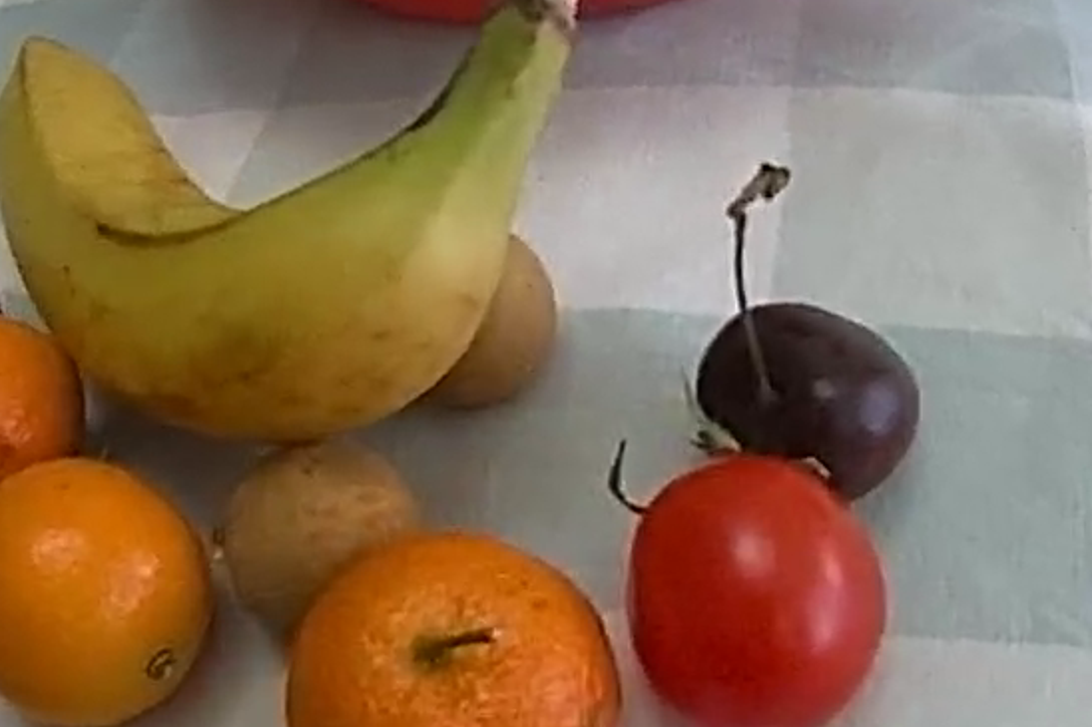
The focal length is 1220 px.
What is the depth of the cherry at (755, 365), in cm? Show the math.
Actual size ≈ 2.2 cm
Edge pixels: (696, 403), (842, 312)
Size in pixels = sqrt((842 - 696)^2 + (403 - 312)^2) = 172 px
Distance from the camera = focal length * actual size / size in pixels = 1220 * 2.2 / 172 = 15.6 cm
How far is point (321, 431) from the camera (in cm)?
15.5
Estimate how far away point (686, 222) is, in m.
0.193
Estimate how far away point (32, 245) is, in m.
0.186
